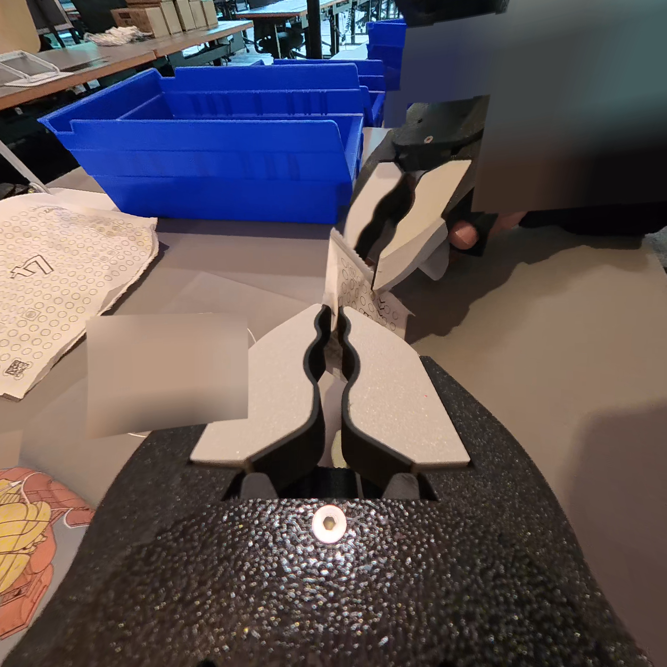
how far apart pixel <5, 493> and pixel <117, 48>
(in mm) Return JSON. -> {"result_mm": 2588}
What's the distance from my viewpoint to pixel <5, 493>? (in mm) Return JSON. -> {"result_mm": 130}
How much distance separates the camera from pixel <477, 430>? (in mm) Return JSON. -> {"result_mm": 70}
